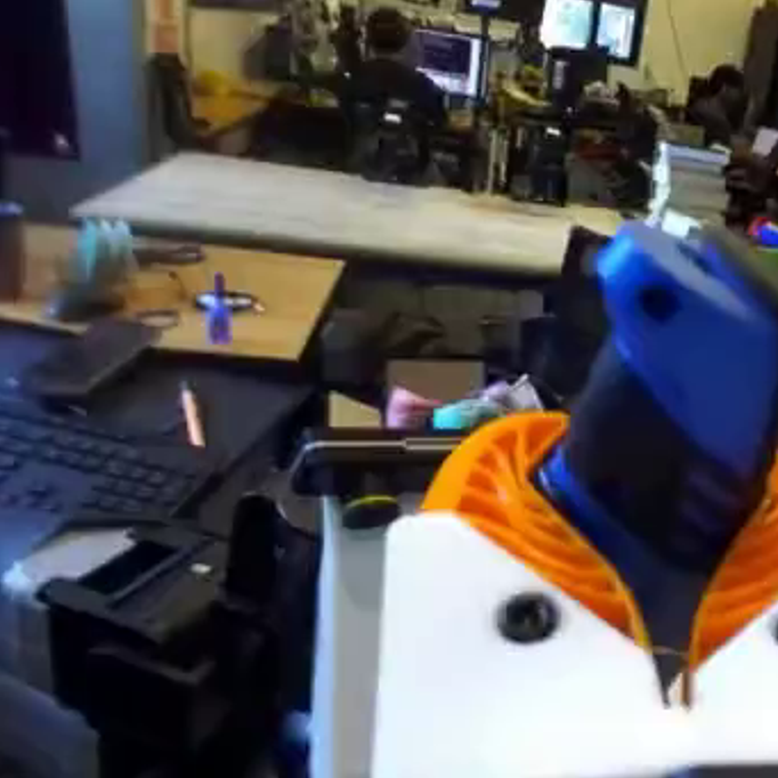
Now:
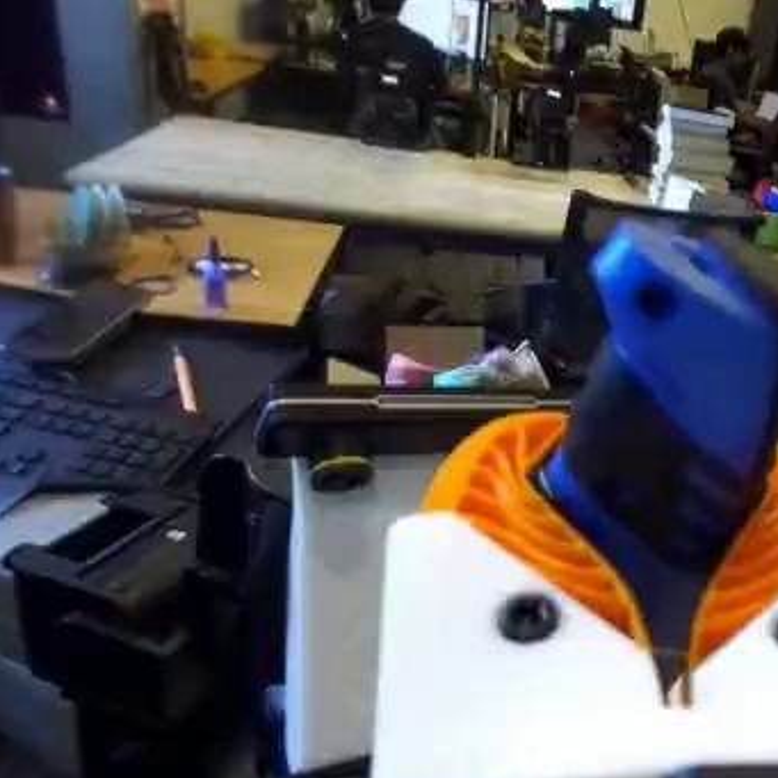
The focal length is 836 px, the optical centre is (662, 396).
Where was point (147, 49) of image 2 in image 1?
[153, 86]
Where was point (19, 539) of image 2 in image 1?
[51, 573]
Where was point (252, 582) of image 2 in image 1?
[275, 618]
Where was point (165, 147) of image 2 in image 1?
[169, 183]
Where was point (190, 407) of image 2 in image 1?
[197, 441]
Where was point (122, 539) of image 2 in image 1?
[148, 572]
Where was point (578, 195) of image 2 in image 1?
[577, 231]
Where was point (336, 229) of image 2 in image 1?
[337, 264]
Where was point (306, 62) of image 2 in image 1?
[308, 100]
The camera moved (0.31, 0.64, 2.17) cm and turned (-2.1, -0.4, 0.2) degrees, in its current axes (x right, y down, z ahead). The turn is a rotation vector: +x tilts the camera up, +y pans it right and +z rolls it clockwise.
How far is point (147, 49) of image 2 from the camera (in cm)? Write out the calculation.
In image 1: (153, 86)
Lens distortion: small
With the camera's turn undone = (153, 86) rotated by (2.1, 0.4, -0.2) degrees = (153, 54)
Parallax in x = 153 - 147 = 6 px, too small to triangulate
Estimated depth ~ 276.9 cm
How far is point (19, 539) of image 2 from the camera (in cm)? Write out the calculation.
In image 1: (51, 573)
Lens distortion: small
With the camera's turn undone = (51, 573) rotated by (2.1, 0.4, -0.2) degrees = (65, 543)
Parallax in x = 65 - 19 = 46 px
Pixels from centre = 65 - 662 = -597 px
Depth = (focal length * move right - pixels from centre * move ahead) / parallax = (836 * 0.31 - (-597) * 2.17) / 46 = (259.16 - (-1295.49)) / 46 = 1554.65 / 46 = 33.8 cm
